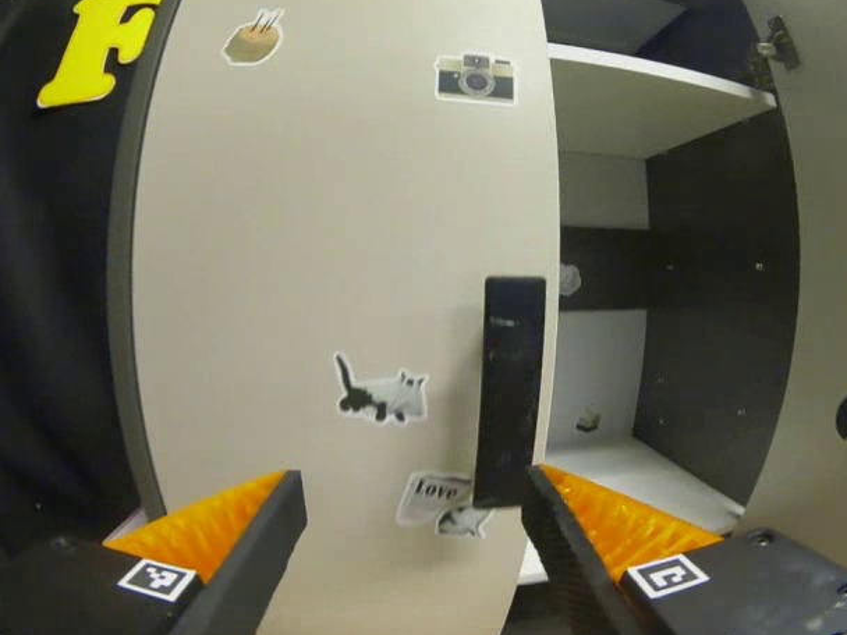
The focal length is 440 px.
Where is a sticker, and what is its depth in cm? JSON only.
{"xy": [385, 401], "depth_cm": 24.1}
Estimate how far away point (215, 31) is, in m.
0.23
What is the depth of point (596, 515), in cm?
10.0
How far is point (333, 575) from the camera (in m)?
0.24
